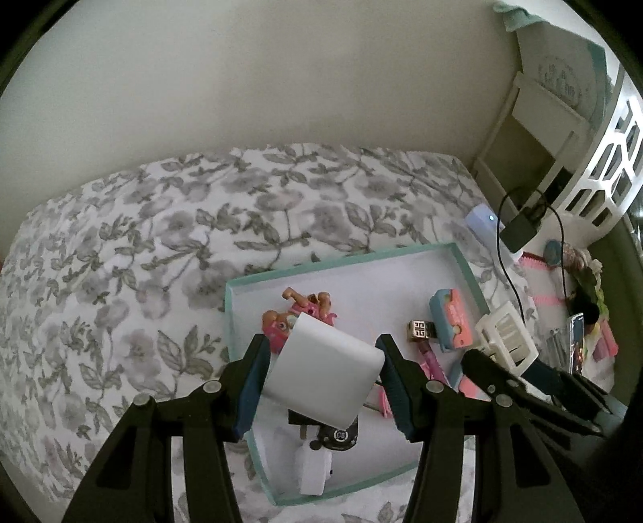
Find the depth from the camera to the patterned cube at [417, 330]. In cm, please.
24.8 cm.
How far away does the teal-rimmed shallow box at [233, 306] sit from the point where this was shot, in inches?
9.9 in.
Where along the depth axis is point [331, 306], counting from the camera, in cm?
26.8 cm.
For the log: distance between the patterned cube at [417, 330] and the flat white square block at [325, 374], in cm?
18.4 cm.
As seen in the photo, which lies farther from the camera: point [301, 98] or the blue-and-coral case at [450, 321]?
Point [301, 98].
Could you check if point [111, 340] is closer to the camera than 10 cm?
No.
